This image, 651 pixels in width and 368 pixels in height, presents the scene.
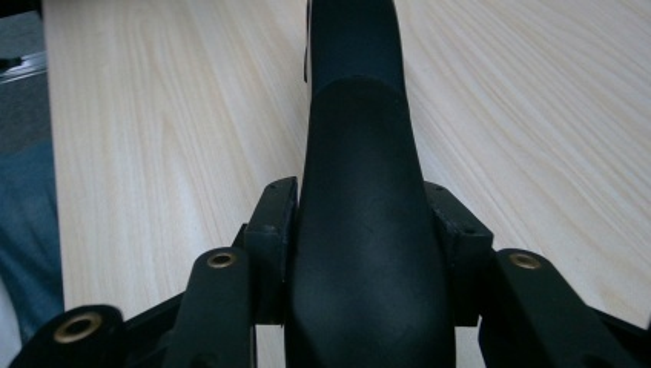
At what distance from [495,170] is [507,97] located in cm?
5.8

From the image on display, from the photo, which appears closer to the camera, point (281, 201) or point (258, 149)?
point (281, 201)

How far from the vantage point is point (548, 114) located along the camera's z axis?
0.21 meters

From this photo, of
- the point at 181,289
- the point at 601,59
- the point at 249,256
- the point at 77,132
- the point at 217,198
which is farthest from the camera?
the point at 601,59

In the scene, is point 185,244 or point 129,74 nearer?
point 185,244

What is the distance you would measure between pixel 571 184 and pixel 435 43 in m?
0.13

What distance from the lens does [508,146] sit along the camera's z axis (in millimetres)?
197

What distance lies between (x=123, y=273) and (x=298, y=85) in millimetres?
149

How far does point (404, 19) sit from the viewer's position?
24.8 centimetres

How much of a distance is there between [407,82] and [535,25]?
0.372 ft

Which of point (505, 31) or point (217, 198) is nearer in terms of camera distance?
point (217, 198)

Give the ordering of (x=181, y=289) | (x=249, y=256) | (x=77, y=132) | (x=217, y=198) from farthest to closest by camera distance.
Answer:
(x=77, y=132)
(x=217, y=198)
(x=181, y=289)
(x=249, y=256)

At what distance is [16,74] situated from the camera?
1.04 meters

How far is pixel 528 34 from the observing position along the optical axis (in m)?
0.24

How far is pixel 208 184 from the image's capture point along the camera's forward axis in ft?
0.62

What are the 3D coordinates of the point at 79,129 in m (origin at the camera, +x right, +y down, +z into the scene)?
(-0.153, -0.035, 0.207)

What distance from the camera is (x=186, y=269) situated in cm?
16.7

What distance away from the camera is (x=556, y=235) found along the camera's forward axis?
17.2 cm

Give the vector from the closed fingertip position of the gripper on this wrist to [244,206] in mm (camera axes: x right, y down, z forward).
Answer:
(-52, 3, 70)

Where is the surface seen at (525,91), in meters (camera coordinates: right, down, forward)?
(0.131, -0.061, 0.215)

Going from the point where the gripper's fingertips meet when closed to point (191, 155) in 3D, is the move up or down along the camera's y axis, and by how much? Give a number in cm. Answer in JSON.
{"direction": "up", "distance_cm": 2.6}

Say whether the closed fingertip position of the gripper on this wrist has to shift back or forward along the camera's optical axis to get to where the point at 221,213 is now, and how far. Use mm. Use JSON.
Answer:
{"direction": "forward", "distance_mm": 68}

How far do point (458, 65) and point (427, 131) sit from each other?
0.06 m

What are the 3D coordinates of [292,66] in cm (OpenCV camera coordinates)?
(-2.2, -8.1, 22.8)

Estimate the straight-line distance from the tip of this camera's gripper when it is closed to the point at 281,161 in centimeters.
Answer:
9.1

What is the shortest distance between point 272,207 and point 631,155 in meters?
0.22

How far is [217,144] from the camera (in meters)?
0.20
